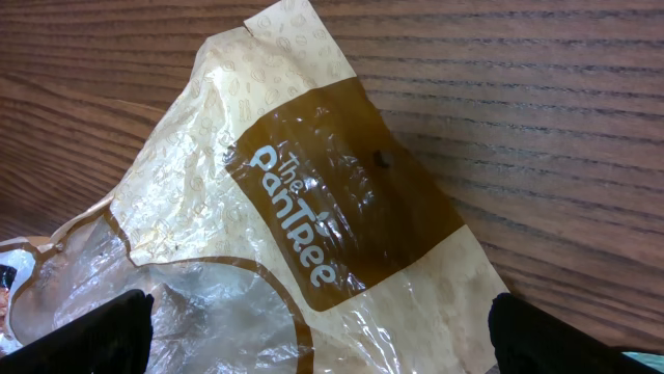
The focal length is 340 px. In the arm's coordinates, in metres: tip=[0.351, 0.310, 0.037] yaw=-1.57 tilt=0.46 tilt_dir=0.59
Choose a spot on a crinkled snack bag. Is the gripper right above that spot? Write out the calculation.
Crinkled snack bag: pixel (275, 219)
Where the gripper would land: (347, 280)
Error right in the picture ≈ -0.028 m
Error up in the picture ≈ 0.021 m
Picture right, in the arm's axes = (cos(yaw), sin(yaw)) = (cos(-1.57), sin(-1.57)) = (0.001, -1.000)
Picture up, in the arm's axes = (-sin(yaw), cos(yaw)) = (1.000, 0.001)
Move = error right × picture right + error up × picture up = -0.028 × (0.001, -1.000) + 0.021 × (1.000, 0.001) = (0.021, 0.028) m
Target = tip + move = (0.351, 0.310) + (0.021, 0.028) = (0.372, 0.338) m
Distance to move = √(0.021² + 0.028²) = 0.035 m
Lined up (within 0.02 m)? 0.035 ≥ 0.02, so no
